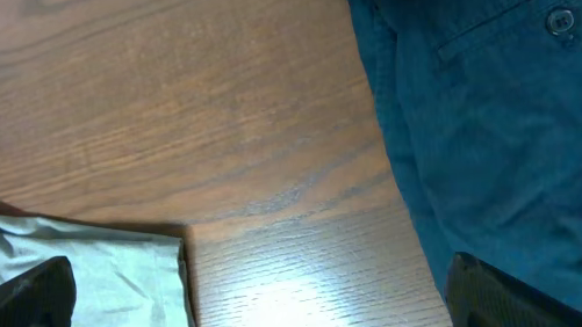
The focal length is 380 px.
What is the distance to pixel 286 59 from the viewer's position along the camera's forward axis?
0.922 ft

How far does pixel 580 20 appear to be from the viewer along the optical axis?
0.752 feet

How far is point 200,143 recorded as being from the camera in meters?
0.297

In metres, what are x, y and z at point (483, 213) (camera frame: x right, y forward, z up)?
(0.121, 0.250, -0.032)

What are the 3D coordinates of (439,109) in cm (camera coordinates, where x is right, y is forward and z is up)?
(9.4, 24.9, 3.5)

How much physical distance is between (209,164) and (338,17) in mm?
147

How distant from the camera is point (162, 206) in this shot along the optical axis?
0.307m

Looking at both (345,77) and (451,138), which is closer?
(451,138)

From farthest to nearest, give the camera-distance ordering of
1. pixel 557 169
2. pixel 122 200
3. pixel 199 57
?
pixel 122 200
pixel 199 57
pixel 557 169

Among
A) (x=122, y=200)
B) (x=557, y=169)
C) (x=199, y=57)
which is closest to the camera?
(x=557, y=169)

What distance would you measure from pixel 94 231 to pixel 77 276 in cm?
4.6

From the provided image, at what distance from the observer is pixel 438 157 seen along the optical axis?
0.251m

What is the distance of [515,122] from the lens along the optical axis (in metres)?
0.244

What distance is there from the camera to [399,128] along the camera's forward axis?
0.259 meters

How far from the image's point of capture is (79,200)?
320 millimetres

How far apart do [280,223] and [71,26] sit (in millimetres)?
248

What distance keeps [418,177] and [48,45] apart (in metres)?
0.327

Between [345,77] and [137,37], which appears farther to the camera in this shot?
[137,37]

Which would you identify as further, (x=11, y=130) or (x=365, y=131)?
(x=11, y=130)

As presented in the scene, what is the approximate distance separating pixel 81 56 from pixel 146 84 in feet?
0.226

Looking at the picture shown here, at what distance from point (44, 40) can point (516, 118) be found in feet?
1.232

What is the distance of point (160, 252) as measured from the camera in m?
0.308

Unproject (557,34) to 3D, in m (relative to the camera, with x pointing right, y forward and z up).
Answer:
(0.157, 0.234, 0.077)
